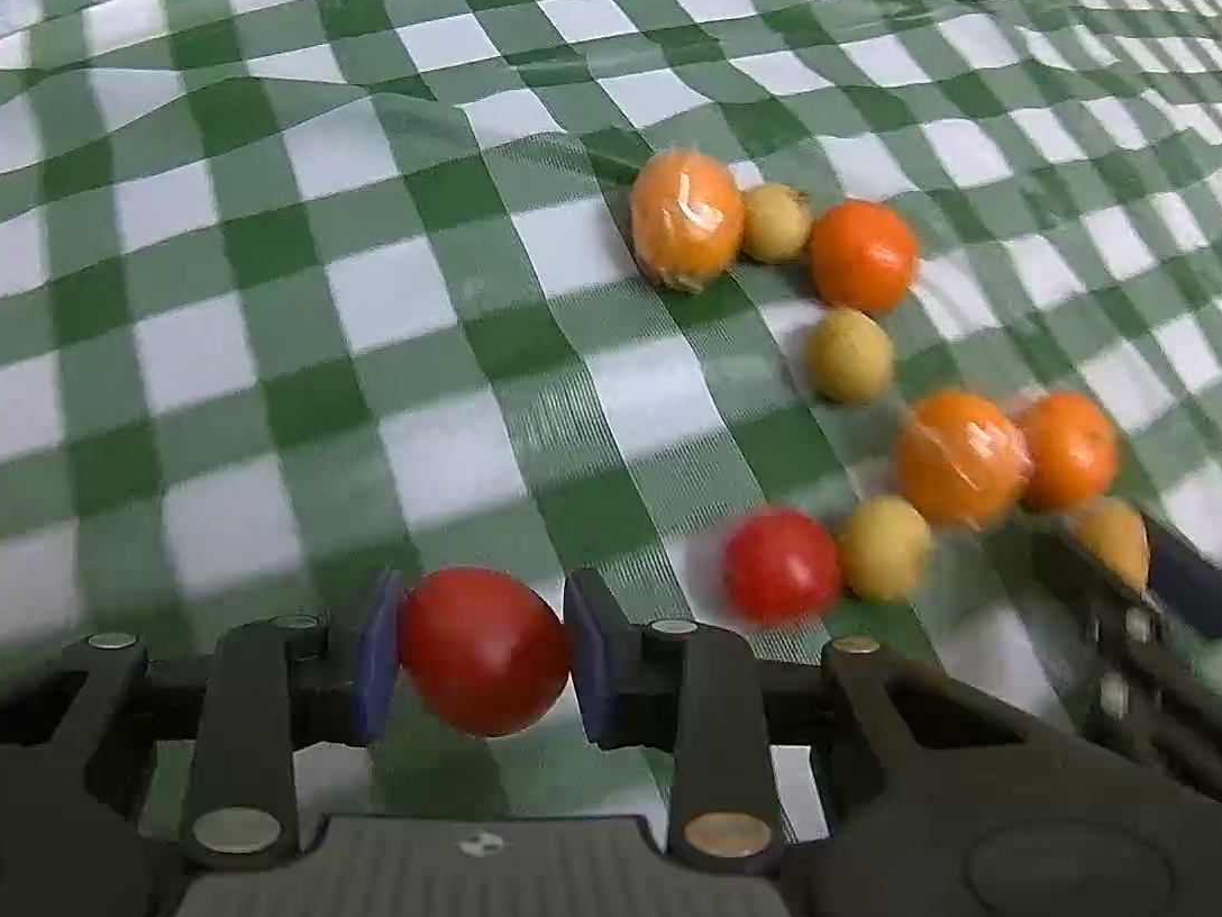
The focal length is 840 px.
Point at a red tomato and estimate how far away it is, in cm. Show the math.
Location: (483, 652)
Edge pixels: (426, 703), (534, 594)
Size in the image = sqrt((534 - 426)^2 + (703 - 594)^2) = 153 px
Real size ≈ 2.6 cm
Depth = focal length * real size / size in the image = 840 * 2.6 / 153 = 14.3 cm
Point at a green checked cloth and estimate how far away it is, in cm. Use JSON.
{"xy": [152, 73], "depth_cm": 28.4}
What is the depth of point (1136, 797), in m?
0.05
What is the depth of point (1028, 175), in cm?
29.2
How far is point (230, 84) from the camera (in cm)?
28.4
